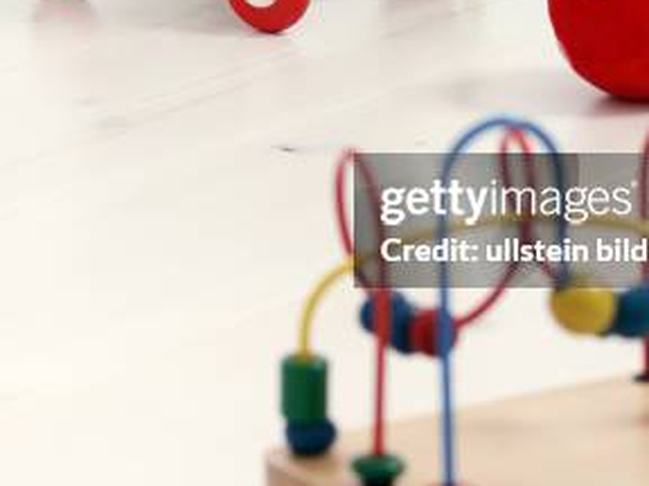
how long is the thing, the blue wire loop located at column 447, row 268 Approximately 15 centimetres.
